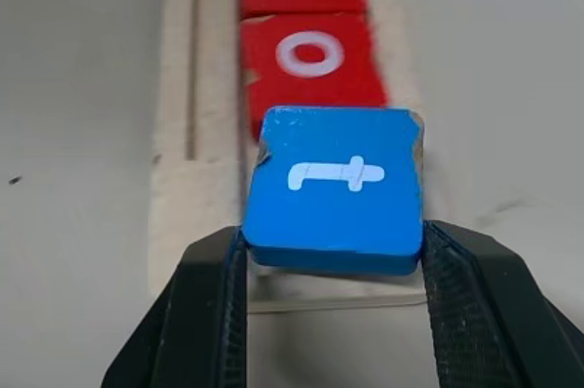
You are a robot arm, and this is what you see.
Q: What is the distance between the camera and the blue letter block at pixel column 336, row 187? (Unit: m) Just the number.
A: 0.096
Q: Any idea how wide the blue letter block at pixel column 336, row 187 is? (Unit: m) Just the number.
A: 0.028
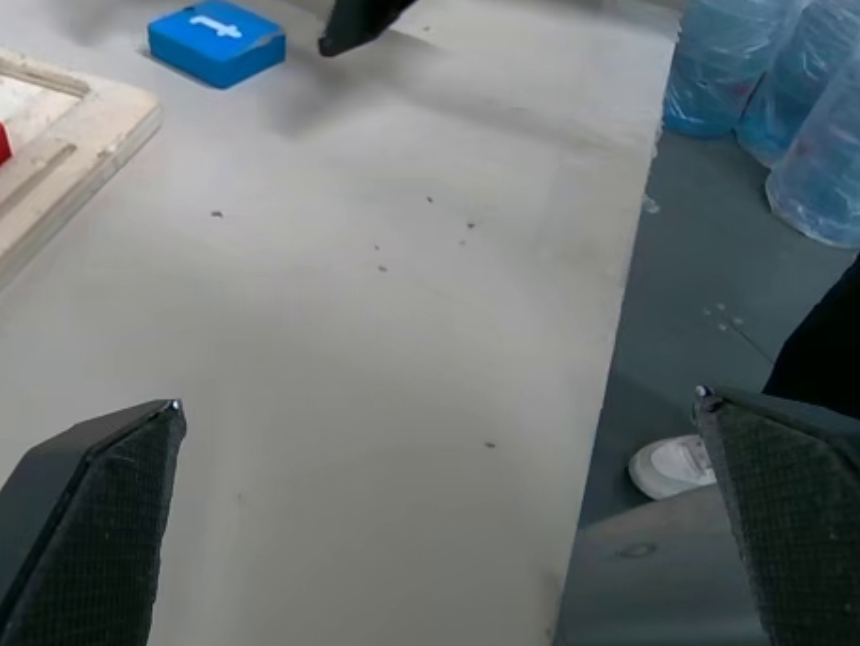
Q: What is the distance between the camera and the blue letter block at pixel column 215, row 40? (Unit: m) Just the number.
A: 0.217
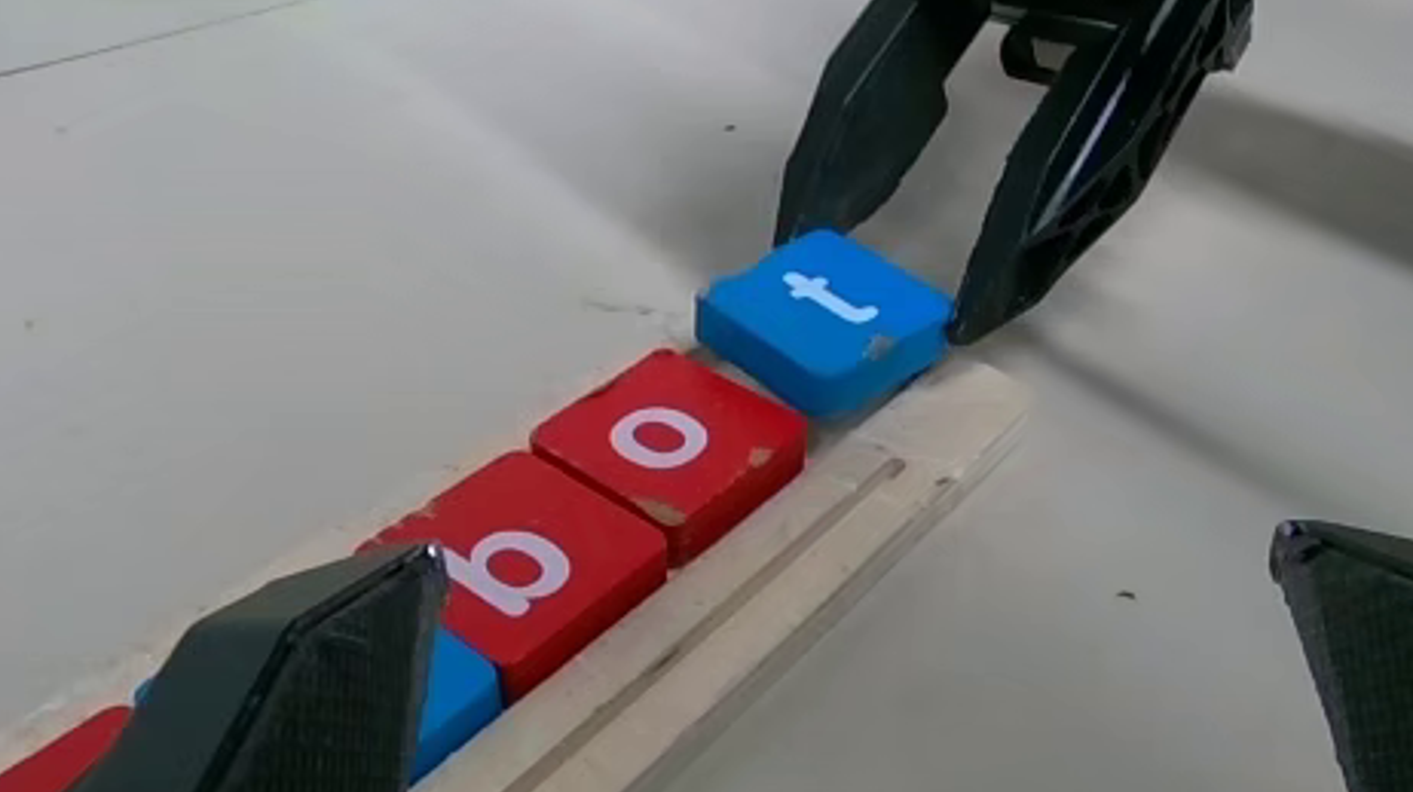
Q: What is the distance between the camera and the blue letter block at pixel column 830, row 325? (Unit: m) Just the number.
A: 0.187
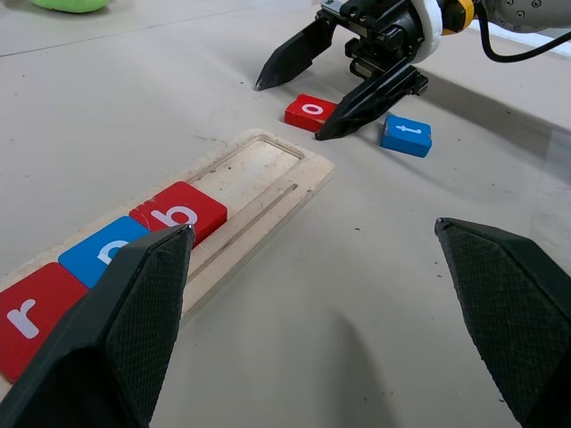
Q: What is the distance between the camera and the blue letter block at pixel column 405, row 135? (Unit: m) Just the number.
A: 0.225
